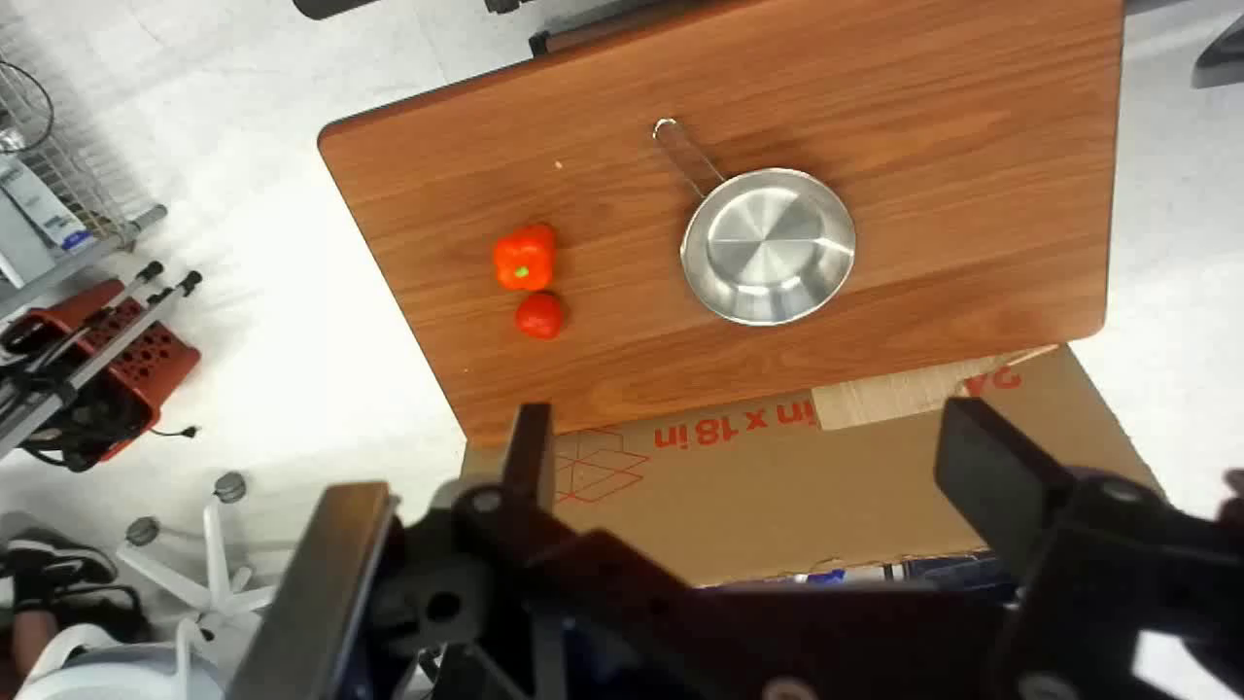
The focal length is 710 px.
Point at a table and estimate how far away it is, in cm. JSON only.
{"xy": [952, 146], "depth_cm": 53.8}
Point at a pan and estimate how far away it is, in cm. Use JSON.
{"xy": [768, 245], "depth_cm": 58.6}
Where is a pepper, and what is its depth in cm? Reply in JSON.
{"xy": [511, 258], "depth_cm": 55.1}
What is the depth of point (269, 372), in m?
1.64
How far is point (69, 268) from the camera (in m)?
1.28
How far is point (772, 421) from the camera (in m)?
0.68
